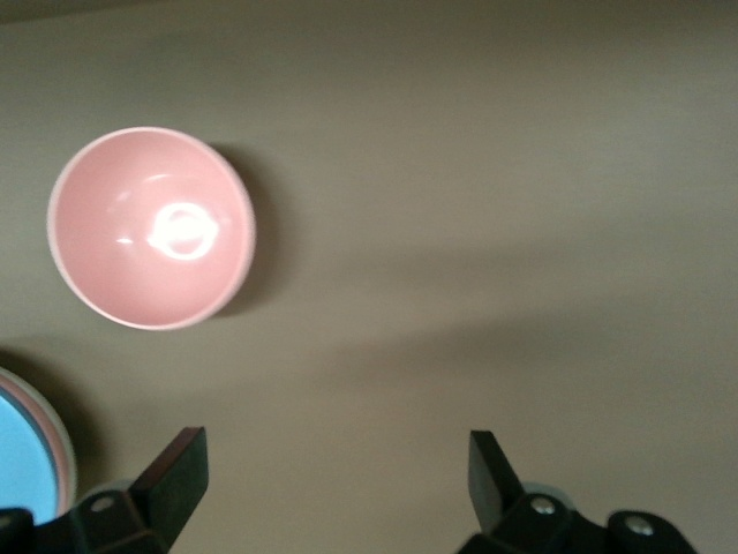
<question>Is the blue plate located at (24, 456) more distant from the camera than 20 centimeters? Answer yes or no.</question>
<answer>Yes</answer>
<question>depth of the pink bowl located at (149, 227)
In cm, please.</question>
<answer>33.5 centimeters</answer>
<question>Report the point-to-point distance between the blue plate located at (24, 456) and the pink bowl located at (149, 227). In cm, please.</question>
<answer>21.0 centimeters</answer>
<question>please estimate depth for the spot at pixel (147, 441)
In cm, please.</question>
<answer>37.2 centimeters</answer>
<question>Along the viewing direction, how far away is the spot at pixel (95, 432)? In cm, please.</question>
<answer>37.1 centimeters</answer>
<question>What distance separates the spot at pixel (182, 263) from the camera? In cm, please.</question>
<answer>34.0 centimeters</answer>
